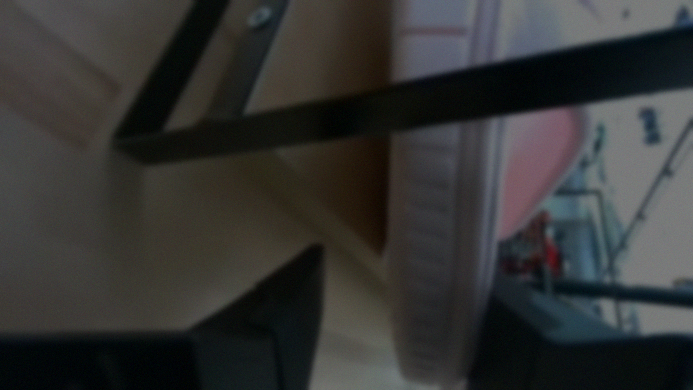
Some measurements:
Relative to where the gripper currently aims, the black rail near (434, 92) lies 4 mm right and 52 mm up.
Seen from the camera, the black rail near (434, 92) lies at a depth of 58 mm.
